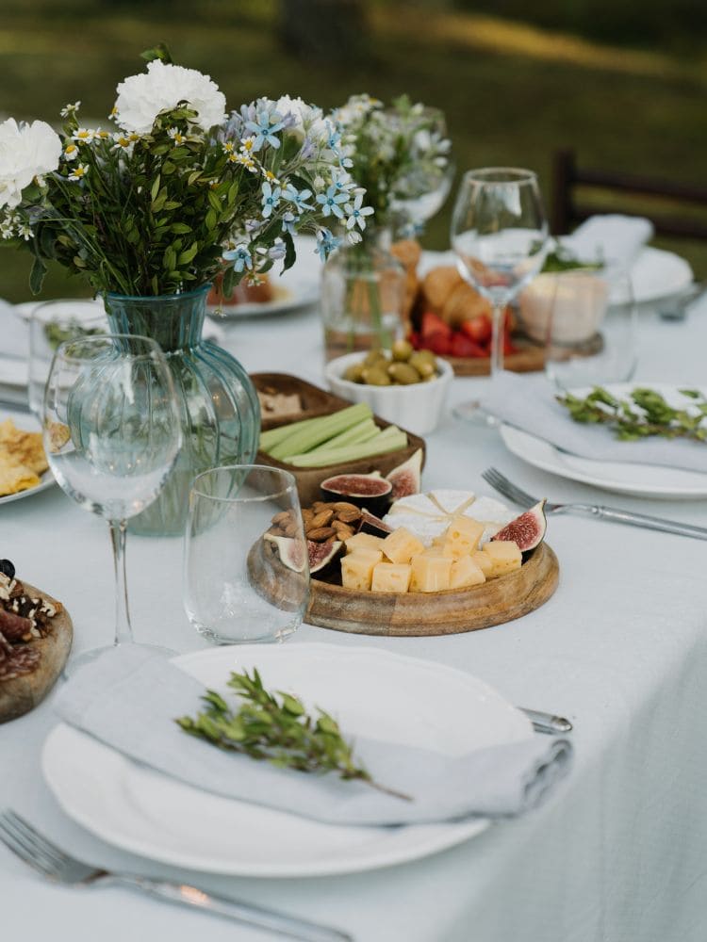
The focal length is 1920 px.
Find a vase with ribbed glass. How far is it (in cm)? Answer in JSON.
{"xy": [197, 397], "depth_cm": 137.0}
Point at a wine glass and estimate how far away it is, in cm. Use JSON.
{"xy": [110, 438], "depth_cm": 116.0}
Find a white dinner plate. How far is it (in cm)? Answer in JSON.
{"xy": [271, 832], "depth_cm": 101.6}
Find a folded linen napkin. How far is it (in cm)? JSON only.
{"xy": [429, 777], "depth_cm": 102.9}
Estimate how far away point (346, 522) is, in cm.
133.8
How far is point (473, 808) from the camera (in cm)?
99.4
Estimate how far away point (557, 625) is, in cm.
125.9
